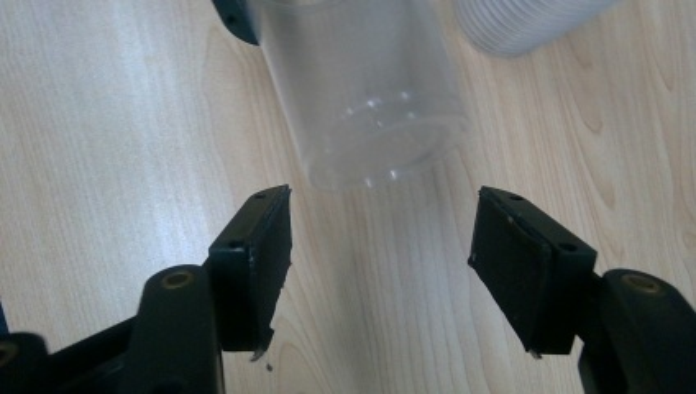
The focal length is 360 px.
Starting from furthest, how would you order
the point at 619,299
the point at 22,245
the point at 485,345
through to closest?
1. the point at 485,345
2. the point at 22,245
3. the point at 619,299

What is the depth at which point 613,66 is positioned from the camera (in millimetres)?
233

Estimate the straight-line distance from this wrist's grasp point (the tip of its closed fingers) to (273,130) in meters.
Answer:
0.10

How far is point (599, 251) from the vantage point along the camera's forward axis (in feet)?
0.77

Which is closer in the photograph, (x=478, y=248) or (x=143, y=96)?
(x=478, y=248)

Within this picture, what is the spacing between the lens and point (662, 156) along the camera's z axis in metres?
0.24

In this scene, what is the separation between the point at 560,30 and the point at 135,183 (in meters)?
0.23

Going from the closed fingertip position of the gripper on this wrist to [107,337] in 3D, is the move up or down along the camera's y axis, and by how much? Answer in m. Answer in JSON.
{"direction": "down", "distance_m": 0.019}

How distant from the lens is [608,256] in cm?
23.5

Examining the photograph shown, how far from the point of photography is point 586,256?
0.223 ft

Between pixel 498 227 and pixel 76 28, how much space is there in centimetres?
21.1

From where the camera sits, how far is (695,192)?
0.813 ft

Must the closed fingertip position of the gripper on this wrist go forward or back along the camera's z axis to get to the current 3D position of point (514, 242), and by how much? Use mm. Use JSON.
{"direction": "back", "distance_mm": 31}

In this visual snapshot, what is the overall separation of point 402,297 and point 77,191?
0.592 ft

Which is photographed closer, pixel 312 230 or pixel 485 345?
pixel 312 230

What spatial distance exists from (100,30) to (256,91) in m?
0.08

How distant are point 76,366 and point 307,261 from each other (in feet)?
0.46

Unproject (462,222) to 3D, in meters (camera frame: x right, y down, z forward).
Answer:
(0.069, 0.016, 0.215)

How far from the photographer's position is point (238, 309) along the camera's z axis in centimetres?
7.3

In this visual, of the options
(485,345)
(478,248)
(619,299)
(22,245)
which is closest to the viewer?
(619,299)

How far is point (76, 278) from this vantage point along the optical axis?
0.18 meters

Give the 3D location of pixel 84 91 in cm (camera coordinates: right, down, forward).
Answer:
(-13.0, -5.2, 17.5)

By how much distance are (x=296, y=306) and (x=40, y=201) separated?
0.450 feet

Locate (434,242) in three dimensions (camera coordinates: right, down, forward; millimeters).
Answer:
(51, 27, 212)

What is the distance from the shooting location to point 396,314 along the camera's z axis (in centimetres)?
20.8

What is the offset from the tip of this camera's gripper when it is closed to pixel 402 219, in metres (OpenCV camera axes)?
(0.023, 0.007, 0.095)

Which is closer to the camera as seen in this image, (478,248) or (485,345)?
(478,248)
